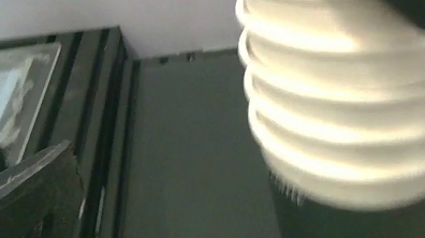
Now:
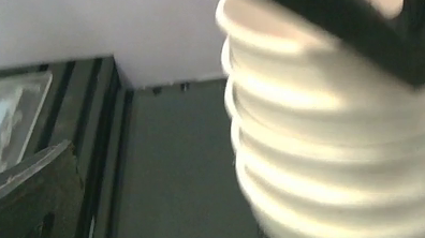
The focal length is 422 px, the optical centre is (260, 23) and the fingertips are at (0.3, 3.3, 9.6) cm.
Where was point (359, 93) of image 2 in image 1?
[371, 35]
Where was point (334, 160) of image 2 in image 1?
[345, 101]
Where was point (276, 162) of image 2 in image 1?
[288, 105]
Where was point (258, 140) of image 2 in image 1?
[271, 85]
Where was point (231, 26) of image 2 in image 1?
out of view
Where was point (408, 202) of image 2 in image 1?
[415, 142]
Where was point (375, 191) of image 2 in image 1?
[384, 131]
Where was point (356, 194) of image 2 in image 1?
[366, 134]
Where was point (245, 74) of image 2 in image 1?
[260, 21]
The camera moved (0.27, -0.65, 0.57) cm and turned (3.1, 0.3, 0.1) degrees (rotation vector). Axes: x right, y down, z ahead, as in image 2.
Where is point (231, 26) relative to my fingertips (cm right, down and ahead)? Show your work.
Match in image 1: out of view, so can't triangulate
Depth: about 12.9 cm
Right of the camera = (x - centre x) * depth / focal length = (231 - 260) * 12.9 / 422 = -0.9 cm
Down from the camera = (y - centre y) * depth / focal length = (26 - 23) * 12.9 / 422 = 0.1 cm
From the fingertips = (right, down, depth) - fingertips = (-0.9, 0.1, 12.9) - (0.3, 3.3, 9.6) = (-1.2, -3.2, 3.3) cm
Between the fingers? no
